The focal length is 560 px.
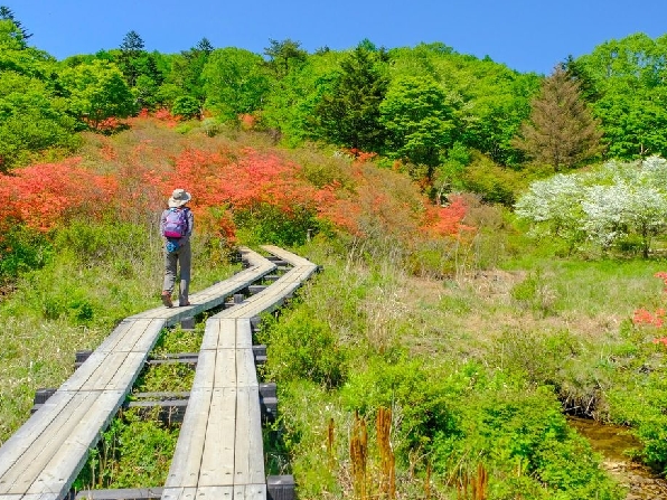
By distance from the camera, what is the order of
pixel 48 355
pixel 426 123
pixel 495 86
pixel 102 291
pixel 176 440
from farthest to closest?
1. pixel 495 86
2. pixel 426 123
3. pixel 102 291
4. pixel 48 355
5. pixel 176 440

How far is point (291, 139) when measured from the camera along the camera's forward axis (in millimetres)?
32927

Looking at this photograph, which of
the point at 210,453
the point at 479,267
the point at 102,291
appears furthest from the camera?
the point at 479,267

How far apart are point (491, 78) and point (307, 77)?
17.4 m

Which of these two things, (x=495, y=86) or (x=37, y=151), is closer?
(x=37, y=151)

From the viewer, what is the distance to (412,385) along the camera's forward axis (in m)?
5.12

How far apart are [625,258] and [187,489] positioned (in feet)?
56.7

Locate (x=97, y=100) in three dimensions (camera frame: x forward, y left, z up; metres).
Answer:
(34.16, 13.79, 8.79)

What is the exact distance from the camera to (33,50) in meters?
38.7

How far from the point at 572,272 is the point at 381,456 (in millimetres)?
13189

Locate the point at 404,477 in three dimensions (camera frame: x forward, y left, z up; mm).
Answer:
(4320, -556, -1776)

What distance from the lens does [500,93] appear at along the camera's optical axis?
41.4 meters

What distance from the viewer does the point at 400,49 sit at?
2211 inches

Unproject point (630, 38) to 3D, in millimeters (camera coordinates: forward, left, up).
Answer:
(39471, -21246, 15121)

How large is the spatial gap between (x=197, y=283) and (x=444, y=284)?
17.7 ft

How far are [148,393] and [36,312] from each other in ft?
12.3

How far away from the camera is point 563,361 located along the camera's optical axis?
7483mm

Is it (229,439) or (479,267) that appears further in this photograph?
(479,267)

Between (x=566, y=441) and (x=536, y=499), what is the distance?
121 cm

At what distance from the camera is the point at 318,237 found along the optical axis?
15.5 meters

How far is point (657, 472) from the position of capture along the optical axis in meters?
5.42

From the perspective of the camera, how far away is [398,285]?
1155 cm

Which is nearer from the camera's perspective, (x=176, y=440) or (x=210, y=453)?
(x=210, y=453)
